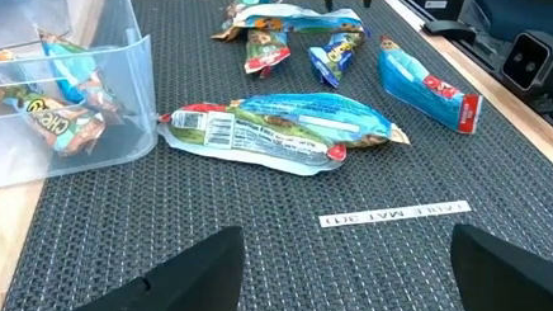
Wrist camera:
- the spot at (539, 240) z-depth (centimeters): 24
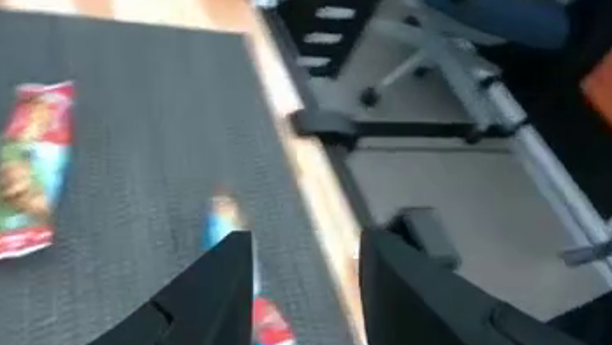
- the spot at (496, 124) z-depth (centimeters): 225
